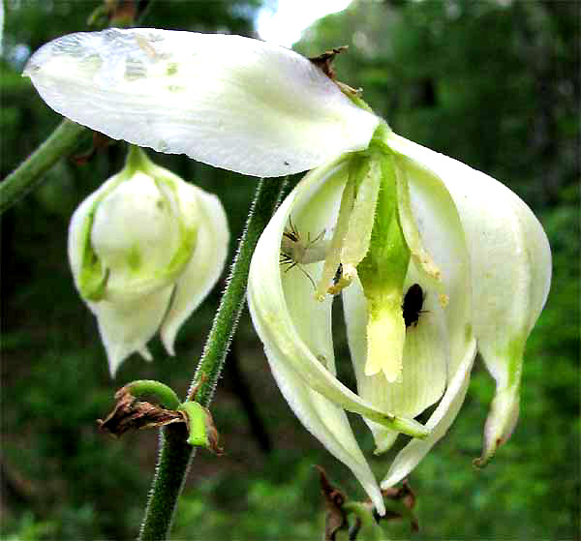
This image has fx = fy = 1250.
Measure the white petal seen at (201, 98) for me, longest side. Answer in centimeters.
My estimate is 3.6 centimeters.

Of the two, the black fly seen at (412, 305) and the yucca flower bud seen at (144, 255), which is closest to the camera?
That's the black fly.

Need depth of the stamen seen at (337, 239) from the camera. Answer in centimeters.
13.9 centimeters.

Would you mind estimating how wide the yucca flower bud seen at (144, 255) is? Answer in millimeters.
Something like 23 millimeters.

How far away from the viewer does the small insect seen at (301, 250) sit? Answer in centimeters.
I'd estimate 13.9 centimeters.

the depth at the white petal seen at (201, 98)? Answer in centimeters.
Around 12.9 centimeters.

